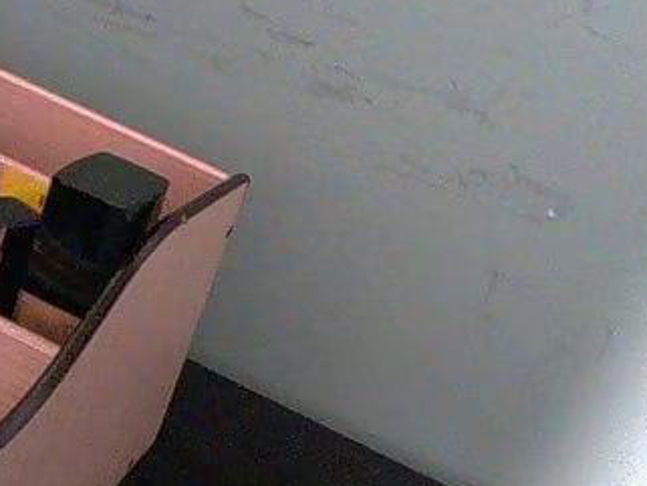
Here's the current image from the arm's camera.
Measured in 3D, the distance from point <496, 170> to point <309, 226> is 0.098 m.
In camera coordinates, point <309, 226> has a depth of 0.418 m.
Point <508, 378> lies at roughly 0.416 m from the camera.
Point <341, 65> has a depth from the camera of 0.391 m.
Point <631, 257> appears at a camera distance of 0.386 m.
